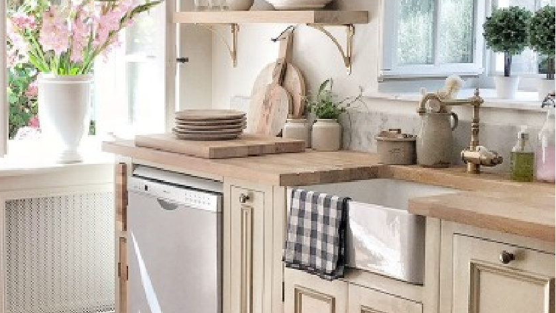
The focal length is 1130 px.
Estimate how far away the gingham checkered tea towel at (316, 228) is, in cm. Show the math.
Opposite edges: (316, 191), (316, 275)
Real size ~ 28.1 cm
Size in pixels = 275 - 191 = 84 px
Distance from the camera = focal length * real size / size in pixels = 1130 * 28.1 / 84 = 378.0 cm
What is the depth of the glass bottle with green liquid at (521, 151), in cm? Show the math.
Opposite edges: (522, 128), (522, 181)
Real size ~ 18.0 cm
Size in pixels = 181 - 128 = 53 px
Distance from the camera = focal length * real size / size in pixels = 1130 * 18.0 / 53 = 383.8 cm
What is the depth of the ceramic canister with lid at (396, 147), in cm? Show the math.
Opposite edges: (376, 147), (416, 147)
Real size ~ 15.0 cm
Size in pixels = 416 - 376 = 40 px
Distance from the camera = focal length * real size / size in pixels = 1130 * 15.0 / 40 = 423.8 cm
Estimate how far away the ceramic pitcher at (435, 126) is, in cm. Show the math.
Opposite edges: (436, 93), (432, 167)
Real size ~ 27.0 cm
Size in pixels = sqrt((436 - 432)**2 + (167 - 93)**2) = 74 px
Distance from the camera = focal length * real size / size in pixels = 1130 * 27.0 / 74 = 412.3 cm
